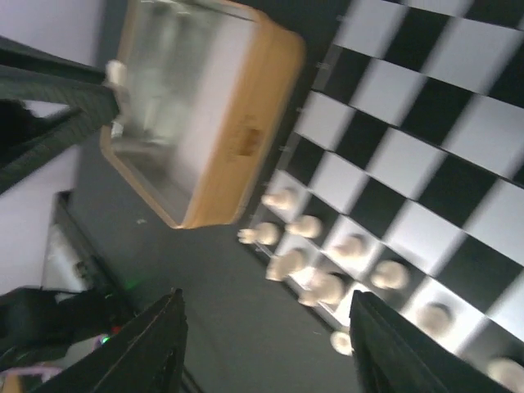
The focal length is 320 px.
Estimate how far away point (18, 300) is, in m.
0.38
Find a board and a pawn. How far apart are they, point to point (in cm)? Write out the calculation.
Board: at (403, 155), depth ≈ 19.1 cm
Pawn: at (390, 274), depth ≈ 19.2 cm
Difference across the image ≈ 7.2 cm
Depth difference = 19.2 - 19.1 = 0.1 cm
Total distance = sqrt(difference across the image^2 + depth difference^2) = sqrt(7.2^2 + 0.1^2) = 7.2 cm
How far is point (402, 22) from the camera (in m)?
0.19
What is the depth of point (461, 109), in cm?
17.0
